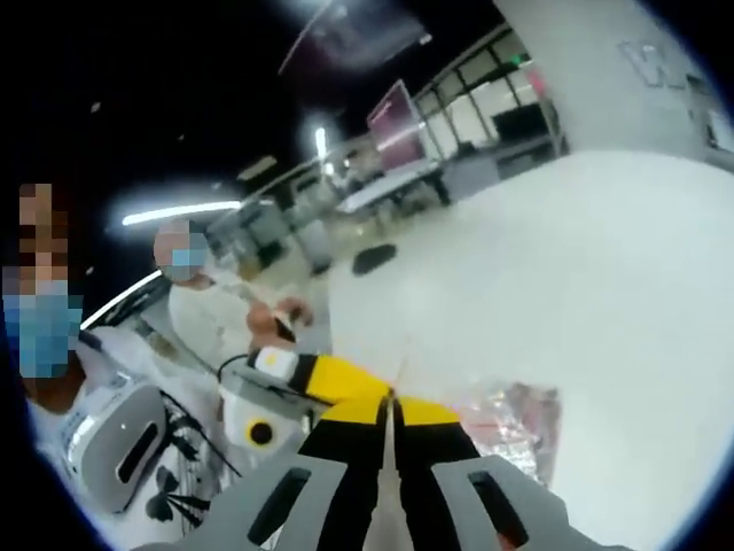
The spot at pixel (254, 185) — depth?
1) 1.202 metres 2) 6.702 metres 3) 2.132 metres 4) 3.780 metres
4
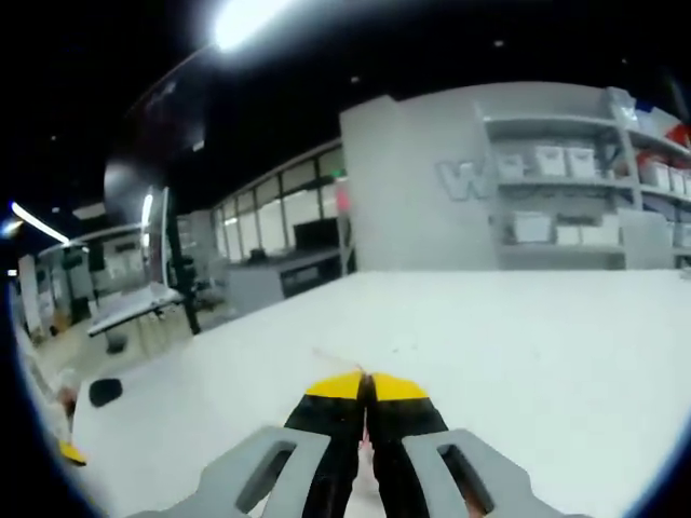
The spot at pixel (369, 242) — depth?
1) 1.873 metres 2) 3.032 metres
2
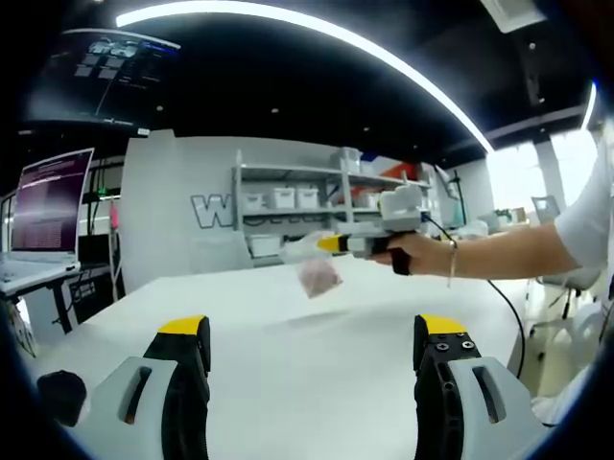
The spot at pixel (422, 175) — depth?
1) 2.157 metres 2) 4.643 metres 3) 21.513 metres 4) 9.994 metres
2
